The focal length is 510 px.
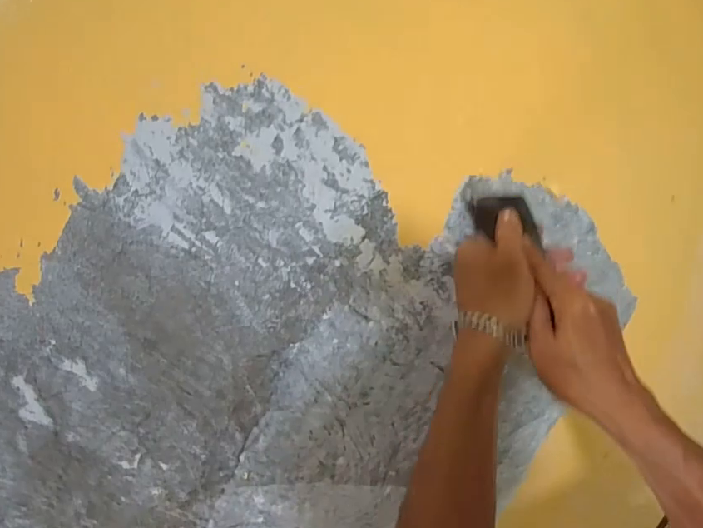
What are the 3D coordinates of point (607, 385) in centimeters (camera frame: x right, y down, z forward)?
(17.8, 8.7, 32.1)

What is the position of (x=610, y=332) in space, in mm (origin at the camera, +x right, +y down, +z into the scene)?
(190, 52, 343)

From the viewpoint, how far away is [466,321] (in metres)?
0.383

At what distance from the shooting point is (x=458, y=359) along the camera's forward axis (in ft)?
1.227

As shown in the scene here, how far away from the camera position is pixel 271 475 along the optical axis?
17.00 inches

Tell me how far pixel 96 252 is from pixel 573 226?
1.532ft

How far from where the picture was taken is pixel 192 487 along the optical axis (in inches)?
15.62

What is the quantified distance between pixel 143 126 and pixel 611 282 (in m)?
0.555

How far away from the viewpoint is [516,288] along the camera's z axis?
377 millimetres

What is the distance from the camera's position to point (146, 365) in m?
0.353

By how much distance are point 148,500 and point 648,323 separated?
2.519 feet

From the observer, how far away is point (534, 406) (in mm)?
599

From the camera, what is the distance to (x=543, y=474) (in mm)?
698

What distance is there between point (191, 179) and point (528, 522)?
71.2cm

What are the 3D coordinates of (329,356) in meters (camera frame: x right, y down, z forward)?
(-0.020, 0.076, 0.428)

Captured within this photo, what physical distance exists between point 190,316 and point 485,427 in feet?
0.759

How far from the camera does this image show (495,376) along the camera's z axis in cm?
36.8
